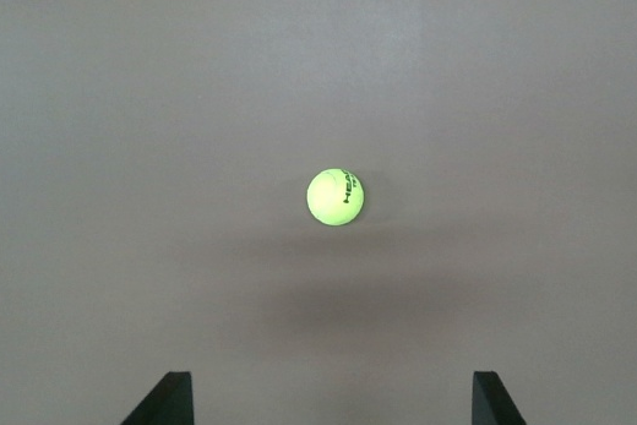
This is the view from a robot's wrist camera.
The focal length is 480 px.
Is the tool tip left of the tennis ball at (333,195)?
nope

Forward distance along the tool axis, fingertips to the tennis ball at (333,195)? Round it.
0.37 m

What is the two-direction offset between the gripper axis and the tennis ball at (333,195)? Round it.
0.02 m to the left and 0.04 m up

